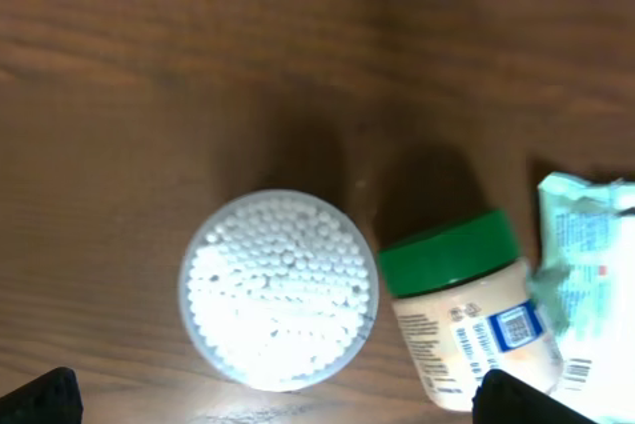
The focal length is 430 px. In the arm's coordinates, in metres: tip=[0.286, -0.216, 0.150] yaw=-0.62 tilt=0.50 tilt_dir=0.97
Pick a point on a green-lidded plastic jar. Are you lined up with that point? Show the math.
Green-lidded plastic jar: at (475, 331)
Spot straight below the gripper: (272, 333)
Error right in the picture ~ 0.087 m
Error up in the picture ~ 0.000 m
Picture right, in the arm's axes = (cos(yaw), sin(yaw)) = (cos(-0.62), sin(-0.62)) = (0.814, -0.581)
Picture up, in the arm's axes = (-sin(yaw), cos(yaw)) = (0.581, 0.814)
Move = error right * picture right + error up * picture up = 0.087 * (0.814, -0.581) + 0.000 * (0.581, 0.814) = (0.071, -0.051) m
New position = tip + move = (0.286, -0.216) + (0.071, -0.051) = (0.357, -0.267) m
Length of the move = sqrt(0.071**2 + (-0.051)**2) = 0.087 m
Lined up (within 0.02 m)? 0.087 >= 0.02, so no
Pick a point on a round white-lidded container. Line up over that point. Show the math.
Round white-lidded container: at (277, 278)
Spot straight below the gripper: (272, 333)
Error right in the picture ~ 0.002 m
Error up in the picture ~ 0.022 m
Picture right, in the arm's axes = (cos(yaw), sin(yaw)) = (cos(-0.62), sin(-0.62)) = (0.814, -0.581)
Picture up, in the arm's axes = (-sin(yaw), cos(yaw)) = (0.581, 0.814)
Move = error right * picture right + error up * picture up = 0.002 * (0.814, -0.581) + 0.022 * (0.581, 0.814) = (0.014, 0.017) m
New position = tip + move = (0.286, -0.216) + (0.014, 0.017) = (0.300, -0.199) m
Length of the move = sqrt(0.014**2 + 0.017**2) = 0.022 m
Already lined up (within 0.02 m)? 0.022 >= 0.02, so no
